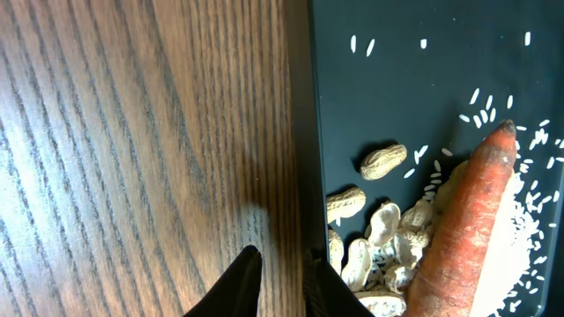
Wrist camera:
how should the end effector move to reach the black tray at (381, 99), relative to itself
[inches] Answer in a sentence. Shift 1.7 inches to the right, 1.6 inches up and 2.2 inches forward.
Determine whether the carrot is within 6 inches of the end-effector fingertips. Yes.
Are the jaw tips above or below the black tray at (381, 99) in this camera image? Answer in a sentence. In the camera image, the jaw tips are below the black tray at (381, 99).
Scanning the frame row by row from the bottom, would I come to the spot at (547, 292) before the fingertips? Yes.
